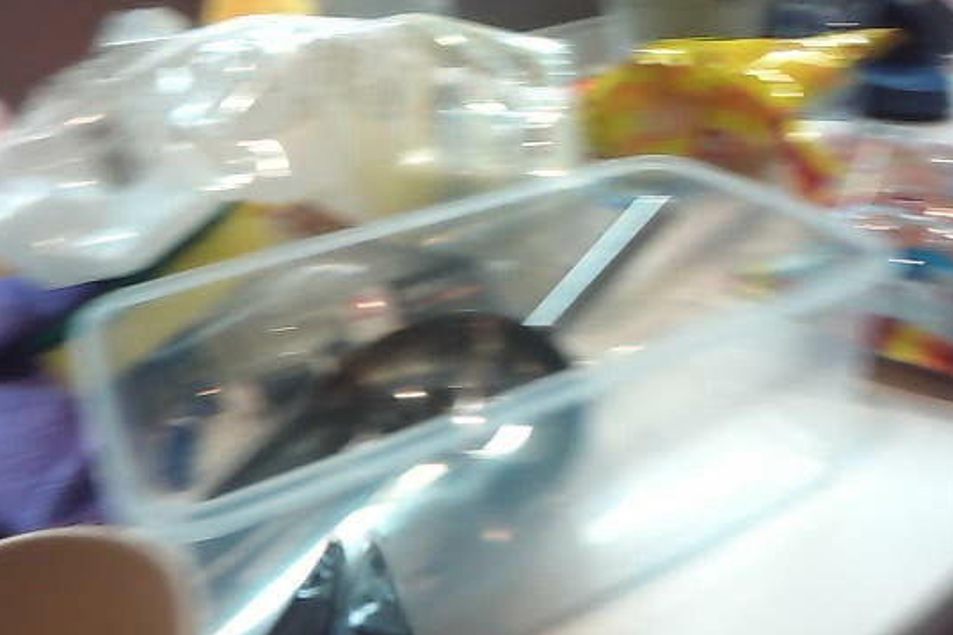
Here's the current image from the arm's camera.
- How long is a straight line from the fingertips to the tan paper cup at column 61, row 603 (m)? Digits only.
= 0.143
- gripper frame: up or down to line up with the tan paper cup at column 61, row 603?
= down
